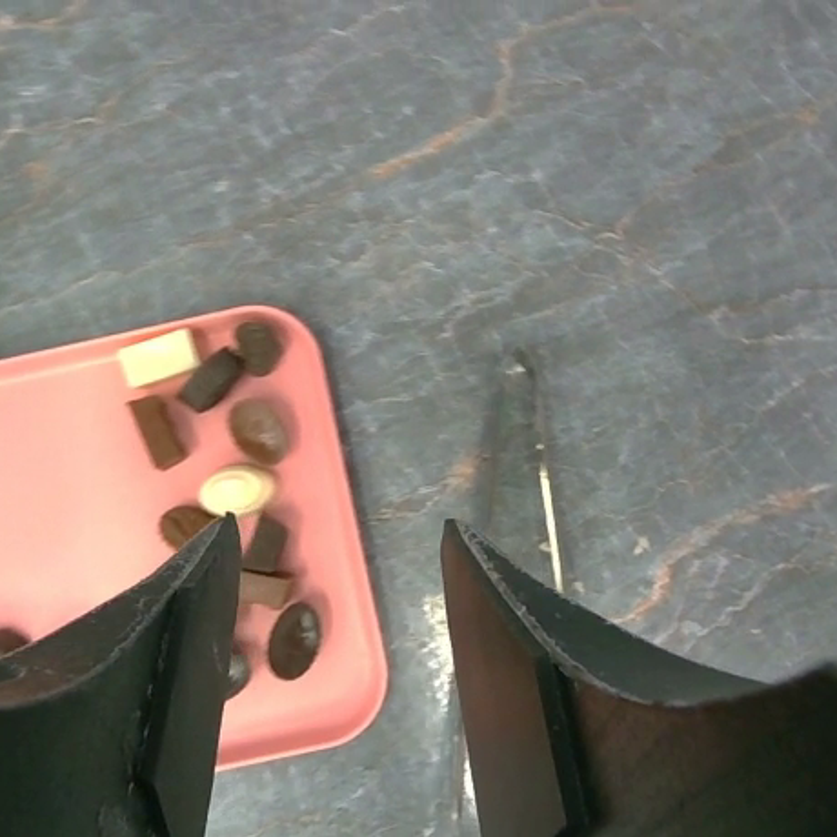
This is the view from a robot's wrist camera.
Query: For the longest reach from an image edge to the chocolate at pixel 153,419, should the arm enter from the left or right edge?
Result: right
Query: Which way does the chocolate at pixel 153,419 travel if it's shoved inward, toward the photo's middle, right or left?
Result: right
